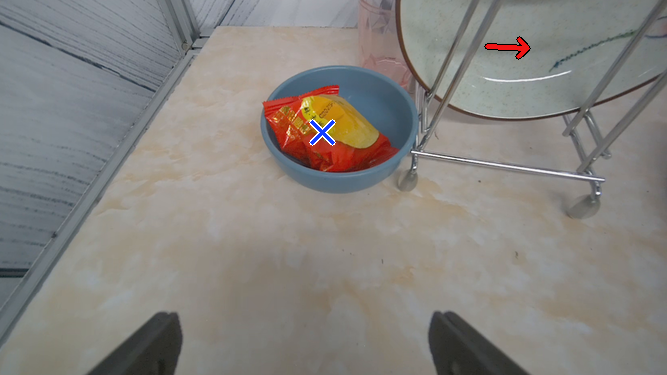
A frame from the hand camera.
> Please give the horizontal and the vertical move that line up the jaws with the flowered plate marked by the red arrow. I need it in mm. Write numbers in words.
Right: one hundred fifty-three millimetres / up: seventy-three millimetres.
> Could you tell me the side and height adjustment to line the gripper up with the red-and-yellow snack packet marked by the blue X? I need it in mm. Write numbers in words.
Right: nineteen millimetres / up: twenty millimetres.
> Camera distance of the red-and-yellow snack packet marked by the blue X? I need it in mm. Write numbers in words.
One hundred ninety-five millimetres.
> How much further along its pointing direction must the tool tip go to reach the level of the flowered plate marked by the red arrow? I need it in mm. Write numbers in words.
One hundred thirty-one millimetres.
